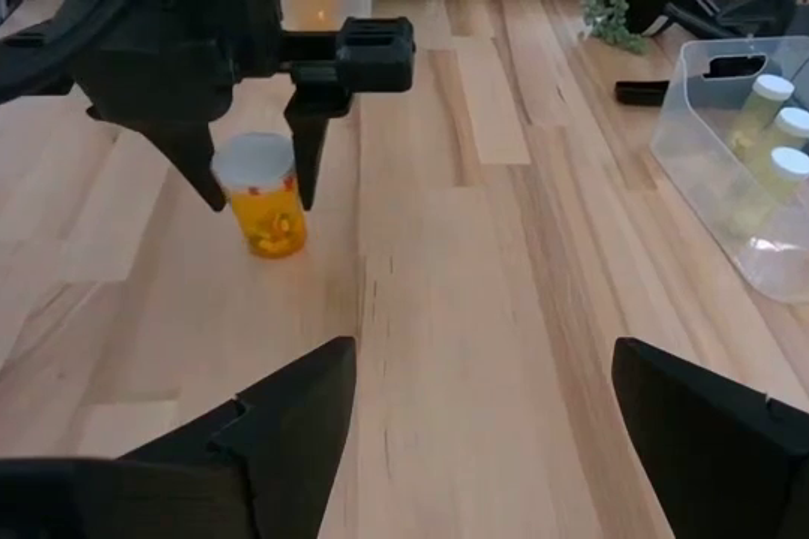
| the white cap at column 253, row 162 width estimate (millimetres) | 44 |
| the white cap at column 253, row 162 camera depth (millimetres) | 264 |
